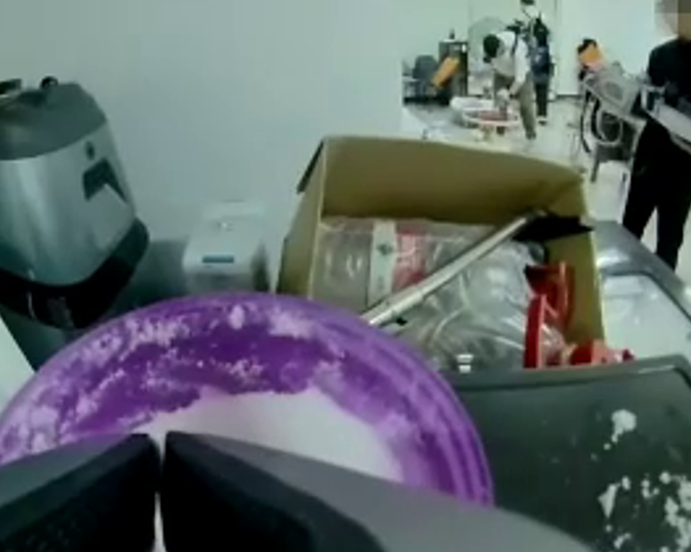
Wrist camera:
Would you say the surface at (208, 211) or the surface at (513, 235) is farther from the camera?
surface at (208, 211)
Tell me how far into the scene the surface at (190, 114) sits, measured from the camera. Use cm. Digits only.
103.5
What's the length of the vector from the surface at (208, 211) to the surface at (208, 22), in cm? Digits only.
52.1
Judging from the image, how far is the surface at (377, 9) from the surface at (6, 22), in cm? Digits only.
108.1
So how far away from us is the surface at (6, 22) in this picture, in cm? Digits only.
71.4
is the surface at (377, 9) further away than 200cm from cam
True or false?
False
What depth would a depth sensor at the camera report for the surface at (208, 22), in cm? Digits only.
90.1
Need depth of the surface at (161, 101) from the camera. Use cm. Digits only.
98.9
